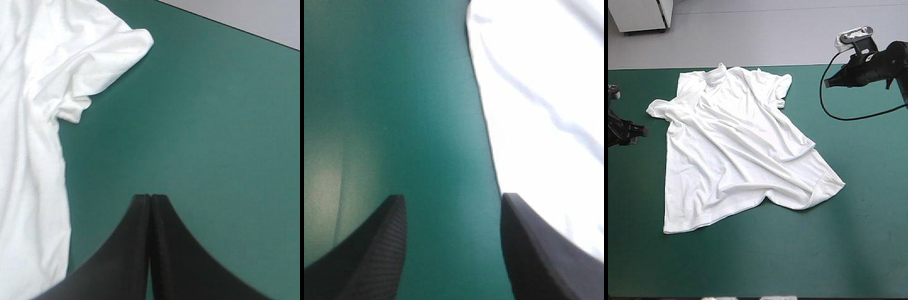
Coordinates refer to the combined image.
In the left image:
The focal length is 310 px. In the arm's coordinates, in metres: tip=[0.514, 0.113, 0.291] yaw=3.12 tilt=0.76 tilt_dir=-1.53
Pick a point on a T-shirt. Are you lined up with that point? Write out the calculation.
T-shirt: pixel (4, 143)
Going straight down, the gripper lands at: (157, 245)
Error right in the picture ≈ -0.177 m
Error up in the picture ≈ 0.109 m
Picture right, in the arm's axes = (cos(yaw), sin(yaw)) = (cos(3.12), sin(3.12)) = (-1.000, 0.022)
Picture up, in the arm's axes = (-sin(yaw), cos(yaw)) = (-0.022, -1.000)
Move = error right * picture right + error up * picture up = -0.177 * (-1.000, 0.022) + 0.109 * (-0.022, -1.000) = (0.175, -0.113) m
New position = tip + move = (0.514, 0.113) + (0.175, -0.113) = (0.689, 0.000) m
Length of the move = sqrt(0.175^2 + (-0.113)^2) = 0.208 m
Lined up (within 0.02 m)? 0.208 >= 0.02, so no
